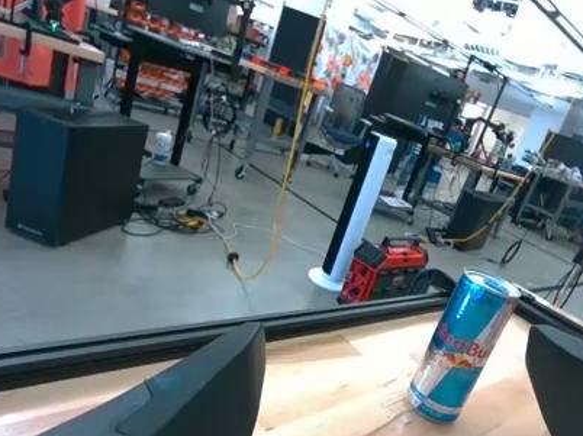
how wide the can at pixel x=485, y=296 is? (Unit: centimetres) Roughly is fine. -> 5
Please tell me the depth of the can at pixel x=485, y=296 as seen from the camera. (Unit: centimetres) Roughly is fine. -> 38
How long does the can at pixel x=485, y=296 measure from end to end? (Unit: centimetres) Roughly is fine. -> 14
